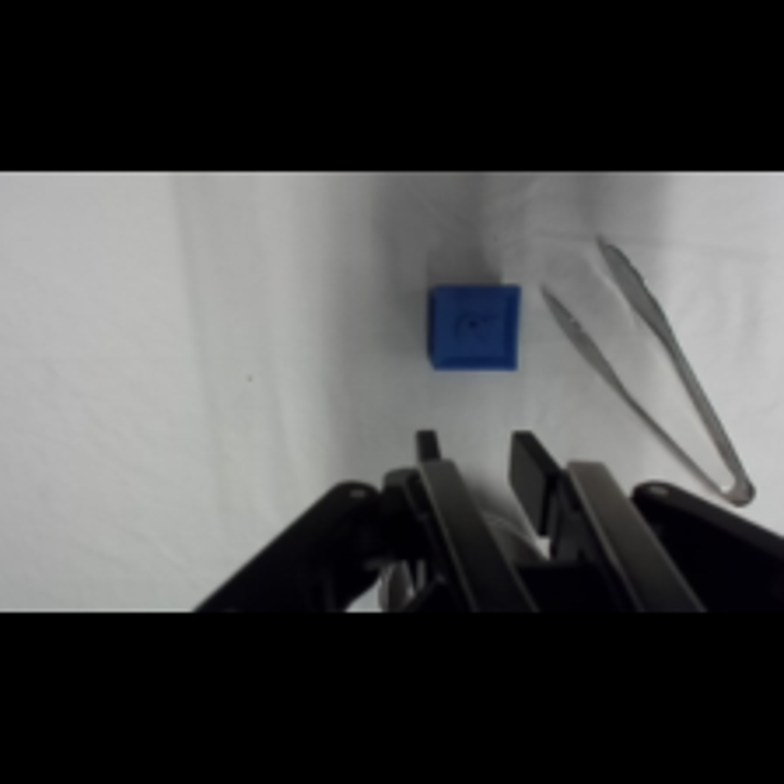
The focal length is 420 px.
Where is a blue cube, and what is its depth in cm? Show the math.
Location: (474, 327)
Edge pixels: (428, 327), (516, 327)
Span in pixels = 516 − 428 = 88 px
Actual span ≈ 5.8 cm
Distance from the camera = focal length × actual span / span in pixels = 420 × 5.8 / 88 = 27.7 cm
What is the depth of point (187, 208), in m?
0.313
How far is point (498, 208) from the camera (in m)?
0.311
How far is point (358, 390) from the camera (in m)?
0.340
